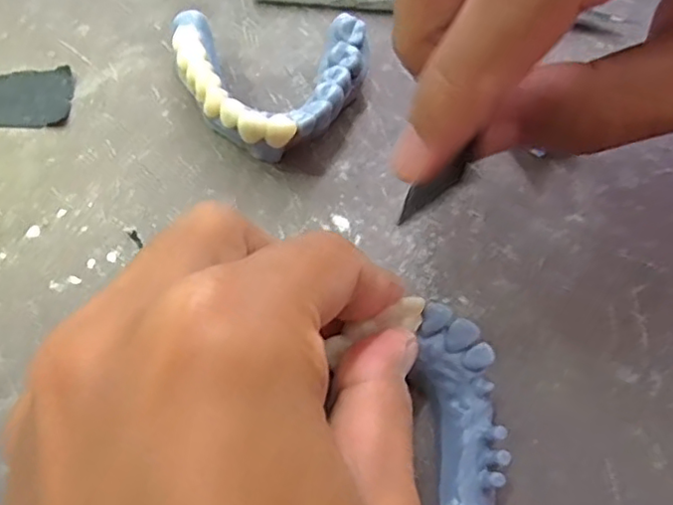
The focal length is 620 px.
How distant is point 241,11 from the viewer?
0.763 ft

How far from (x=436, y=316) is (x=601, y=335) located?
0.062m

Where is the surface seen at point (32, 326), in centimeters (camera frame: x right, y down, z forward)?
(-8.6, 2.1, 16.3)

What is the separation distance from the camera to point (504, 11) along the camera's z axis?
11.7 cm

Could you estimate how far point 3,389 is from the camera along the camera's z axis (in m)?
0.154

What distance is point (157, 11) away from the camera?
0.228 m

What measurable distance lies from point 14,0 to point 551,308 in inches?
8.37

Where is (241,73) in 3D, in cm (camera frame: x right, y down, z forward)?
(-3.4, -6.3, 22.0)

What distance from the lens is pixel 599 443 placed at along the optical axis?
7.04 inches

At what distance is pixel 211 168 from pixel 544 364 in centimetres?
11.7

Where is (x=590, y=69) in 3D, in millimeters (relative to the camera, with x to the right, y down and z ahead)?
(52, -37, 142)

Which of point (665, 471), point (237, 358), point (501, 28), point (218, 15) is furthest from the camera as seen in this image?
point (218, 15)

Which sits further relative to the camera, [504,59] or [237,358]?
[504,59]

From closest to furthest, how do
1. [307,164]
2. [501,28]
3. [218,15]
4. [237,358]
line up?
[237,358], [501,28], [307,164], [218,15]

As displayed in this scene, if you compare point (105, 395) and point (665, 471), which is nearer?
point (105, 395)

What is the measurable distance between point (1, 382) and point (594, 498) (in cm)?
16.3

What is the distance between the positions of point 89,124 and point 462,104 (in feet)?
0.422

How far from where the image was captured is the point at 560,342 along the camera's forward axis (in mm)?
191

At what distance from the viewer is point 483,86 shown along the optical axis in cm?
12.3

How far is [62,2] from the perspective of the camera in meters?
0.222

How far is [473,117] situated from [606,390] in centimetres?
10.2

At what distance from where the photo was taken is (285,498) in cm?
8.1

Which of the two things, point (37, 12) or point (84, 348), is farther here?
point (37, 12)
